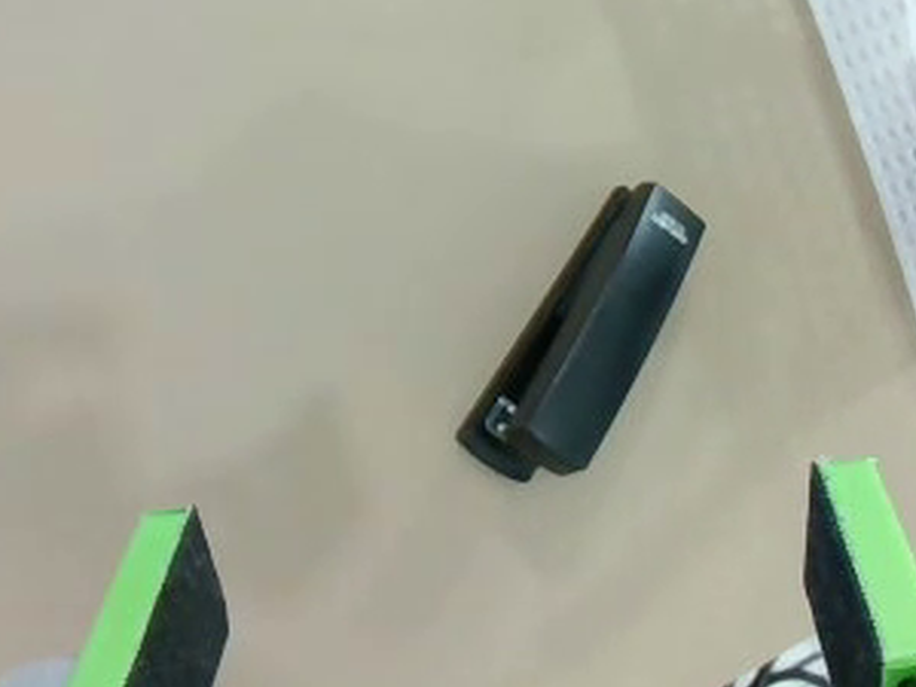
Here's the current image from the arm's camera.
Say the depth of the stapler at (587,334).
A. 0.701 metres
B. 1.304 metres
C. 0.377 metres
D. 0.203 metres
C
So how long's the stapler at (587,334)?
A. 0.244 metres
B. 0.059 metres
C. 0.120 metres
C
